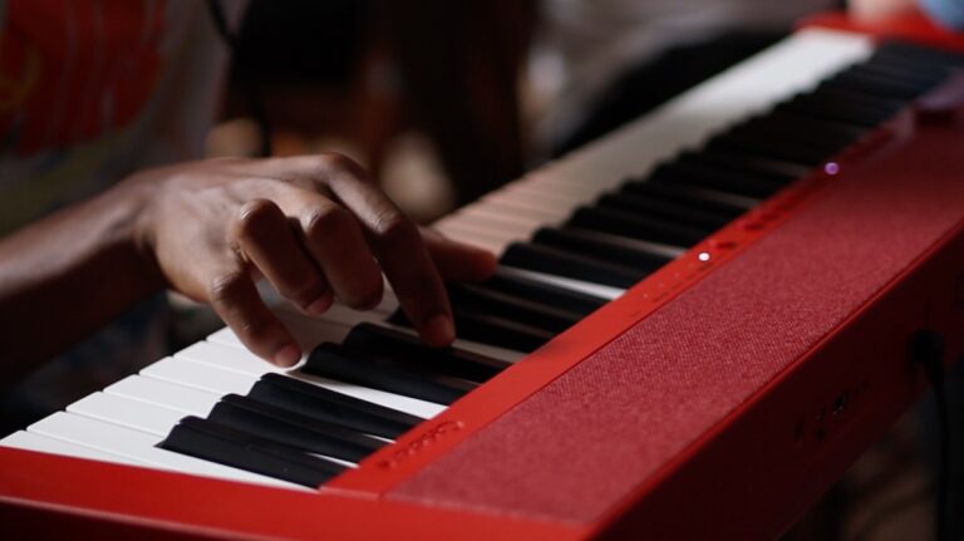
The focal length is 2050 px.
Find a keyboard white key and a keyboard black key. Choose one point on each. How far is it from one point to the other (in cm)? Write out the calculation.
Keyboard white key: pixel (249, 380), depth ≈ 88.2 cm
Keyboard black key: pixel (247, 452), depth ≈ 81.2 cm
Gap across the image ≈ 2.6 cm
Depth gap = 88.2 - 81.2 = 7.0 cm
Straight-line distance = sqrt(gap across the image^2 + depth gap^2) = sqrt(2.6^2 + 7.0^2) = 7.5 cm
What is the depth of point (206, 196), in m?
0.959
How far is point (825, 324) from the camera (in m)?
0.873
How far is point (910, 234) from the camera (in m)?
0.981
